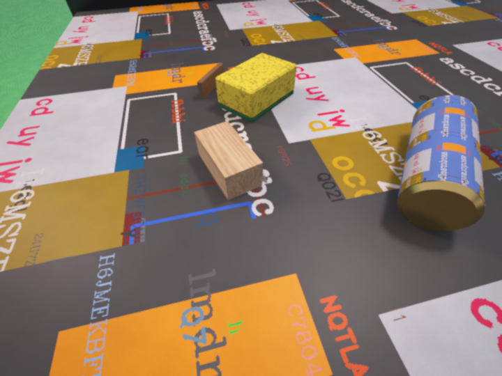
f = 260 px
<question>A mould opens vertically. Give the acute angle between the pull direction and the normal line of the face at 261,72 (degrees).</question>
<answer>Roughly 0 deg.</answer>
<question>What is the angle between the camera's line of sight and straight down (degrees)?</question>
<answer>Roughly 41 deg.</answer>
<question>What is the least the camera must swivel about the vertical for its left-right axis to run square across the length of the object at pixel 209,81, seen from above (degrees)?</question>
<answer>Roughly 24 deg.</answer>
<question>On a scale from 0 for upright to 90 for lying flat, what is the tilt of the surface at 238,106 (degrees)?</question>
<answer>Roughly 1 deg.</answer>
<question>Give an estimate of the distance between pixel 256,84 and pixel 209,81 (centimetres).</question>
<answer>Roughly 8.7 cm.</answer>
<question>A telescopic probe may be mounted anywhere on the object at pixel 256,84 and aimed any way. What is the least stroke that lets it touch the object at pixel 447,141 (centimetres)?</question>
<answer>Roughly 14.6 cm.</answer>
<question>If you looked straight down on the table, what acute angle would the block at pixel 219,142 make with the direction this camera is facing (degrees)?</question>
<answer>Roughly 28 deg.</answer>
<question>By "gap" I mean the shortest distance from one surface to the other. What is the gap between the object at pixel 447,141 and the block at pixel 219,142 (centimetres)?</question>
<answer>Roughly 11.2 cm.</answer>
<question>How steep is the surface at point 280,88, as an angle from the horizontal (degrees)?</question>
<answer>Roughly 90 deg.</answer>
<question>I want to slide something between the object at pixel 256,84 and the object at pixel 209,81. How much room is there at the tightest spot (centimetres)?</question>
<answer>Roughly 2.8 cm.</answer>
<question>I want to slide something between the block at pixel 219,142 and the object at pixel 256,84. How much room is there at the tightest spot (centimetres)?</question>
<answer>Roughly 4.5 cm.</answer>
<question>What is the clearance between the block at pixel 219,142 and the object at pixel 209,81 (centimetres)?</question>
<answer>Roughly 10.2 cm.</answer>
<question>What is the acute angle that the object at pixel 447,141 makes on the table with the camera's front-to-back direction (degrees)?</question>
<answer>Roughly 28 deg.</answer>
